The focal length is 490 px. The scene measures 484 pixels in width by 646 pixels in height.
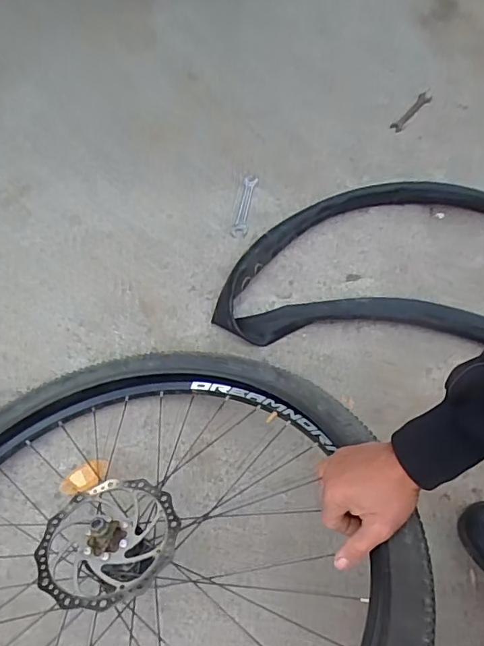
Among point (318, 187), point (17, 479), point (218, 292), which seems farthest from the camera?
point (318, 187)

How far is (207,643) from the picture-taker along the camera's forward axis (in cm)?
53.0

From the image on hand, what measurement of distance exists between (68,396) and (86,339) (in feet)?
0.43

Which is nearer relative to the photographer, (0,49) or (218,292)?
(218,292)

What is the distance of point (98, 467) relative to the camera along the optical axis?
608 mm

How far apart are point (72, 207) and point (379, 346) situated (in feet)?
2.00

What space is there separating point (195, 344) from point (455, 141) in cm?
64.6

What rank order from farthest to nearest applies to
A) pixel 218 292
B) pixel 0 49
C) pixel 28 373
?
pixel 0 49, pixel 218 292, pixel 28 373

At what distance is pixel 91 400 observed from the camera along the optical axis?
0.70 metres

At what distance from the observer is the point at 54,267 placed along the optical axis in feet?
2.93

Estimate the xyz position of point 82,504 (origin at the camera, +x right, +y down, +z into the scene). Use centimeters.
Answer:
(-18.0, 20.5, 52.1)

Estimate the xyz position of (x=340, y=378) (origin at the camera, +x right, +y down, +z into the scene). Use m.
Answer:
(0.148, 0.090, 0.748)

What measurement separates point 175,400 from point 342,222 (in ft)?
1.46

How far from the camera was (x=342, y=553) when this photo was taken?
0.45 meters

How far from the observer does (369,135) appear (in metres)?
1.06

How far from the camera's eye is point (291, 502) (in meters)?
0.63

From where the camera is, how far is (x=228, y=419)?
678 millimetres

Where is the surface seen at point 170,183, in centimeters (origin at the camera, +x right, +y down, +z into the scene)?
(-13.4, -24.4, 100.0)

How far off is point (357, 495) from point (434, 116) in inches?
34.07

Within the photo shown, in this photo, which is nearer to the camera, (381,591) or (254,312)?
(381,591)

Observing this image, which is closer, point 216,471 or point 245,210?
point 216,471

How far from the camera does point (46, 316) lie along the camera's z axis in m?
0.83

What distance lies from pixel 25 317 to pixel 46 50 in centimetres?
73.9
